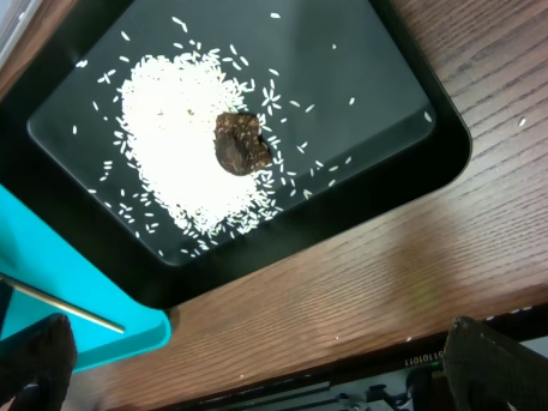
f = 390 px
To grasp the black tray @ (420, 147), the jaws have to slide right.
